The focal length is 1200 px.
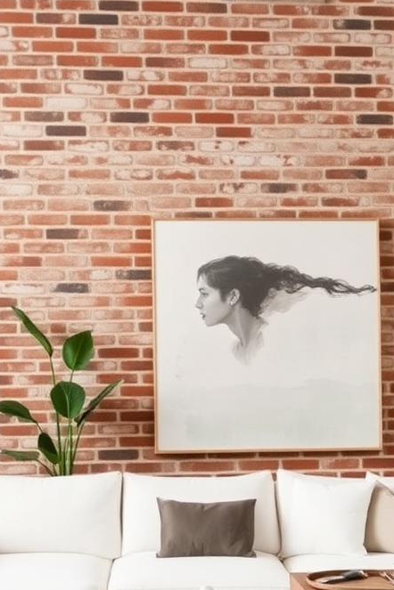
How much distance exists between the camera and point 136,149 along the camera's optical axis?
21.2 ft

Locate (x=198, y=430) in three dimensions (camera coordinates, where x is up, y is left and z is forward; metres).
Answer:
(-0.72, -0.01, 6.34)

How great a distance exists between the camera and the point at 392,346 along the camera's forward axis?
647 centimetres

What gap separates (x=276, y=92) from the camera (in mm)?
6493

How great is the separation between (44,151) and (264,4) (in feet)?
4.64

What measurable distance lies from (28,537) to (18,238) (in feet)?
5.44

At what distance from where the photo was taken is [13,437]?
6.36 m

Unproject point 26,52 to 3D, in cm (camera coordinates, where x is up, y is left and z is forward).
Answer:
(127, 89, 644)

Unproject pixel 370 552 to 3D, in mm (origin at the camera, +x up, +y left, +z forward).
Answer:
(-1225, -823, 5596)

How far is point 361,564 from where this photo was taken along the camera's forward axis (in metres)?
5.27

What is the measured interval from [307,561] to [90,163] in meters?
2.42

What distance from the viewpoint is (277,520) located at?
5.77 m

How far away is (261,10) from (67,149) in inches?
50.3

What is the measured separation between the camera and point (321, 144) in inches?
256

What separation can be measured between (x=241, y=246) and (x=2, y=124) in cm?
140

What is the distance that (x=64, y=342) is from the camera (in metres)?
6.27

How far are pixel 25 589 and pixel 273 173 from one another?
108 inches

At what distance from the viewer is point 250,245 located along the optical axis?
21.0 feet
